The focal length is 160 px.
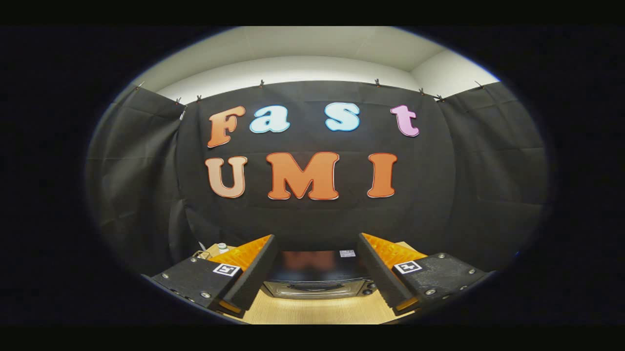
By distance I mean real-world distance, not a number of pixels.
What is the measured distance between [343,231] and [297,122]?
0.80 metres

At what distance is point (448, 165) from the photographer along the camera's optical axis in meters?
0.86

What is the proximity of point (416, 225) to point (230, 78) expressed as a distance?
2269 mm

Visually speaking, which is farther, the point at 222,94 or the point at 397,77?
the point at 397,77

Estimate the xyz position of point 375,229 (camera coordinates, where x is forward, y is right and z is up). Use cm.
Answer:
(89.9, 36.4, -33.9)

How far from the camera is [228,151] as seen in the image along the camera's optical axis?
90.8cm

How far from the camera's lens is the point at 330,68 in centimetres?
119.7

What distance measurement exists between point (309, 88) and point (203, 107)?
866mm

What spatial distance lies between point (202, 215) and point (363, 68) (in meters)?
2.16

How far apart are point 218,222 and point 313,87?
1.24m

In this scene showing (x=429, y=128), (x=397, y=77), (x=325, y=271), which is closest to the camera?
(x=325, y=271)

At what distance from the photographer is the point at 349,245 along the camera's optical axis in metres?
0.91

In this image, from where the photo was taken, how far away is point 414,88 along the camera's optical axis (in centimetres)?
120.9

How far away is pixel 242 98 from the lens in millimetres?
898

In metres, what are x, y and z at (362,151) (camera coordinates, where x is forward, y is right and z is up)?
(0.886, 0.263, 0.202)

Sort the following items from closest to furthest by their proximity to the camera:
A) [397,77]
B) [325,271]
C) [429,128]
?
[325,271] → [429,128] → [397,77]

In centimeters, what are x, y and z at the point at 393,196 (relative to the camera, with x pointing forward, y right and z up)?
(89.2, 47.0, -10.2)

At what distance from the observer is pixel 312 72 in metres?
1.19

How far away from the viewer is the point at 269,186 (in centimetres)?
91.5

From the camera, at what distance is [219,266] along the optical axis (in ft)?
0.23

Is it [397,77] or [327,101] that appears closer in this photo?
[327,101]

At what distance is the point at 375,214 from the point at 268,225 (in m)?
0.66
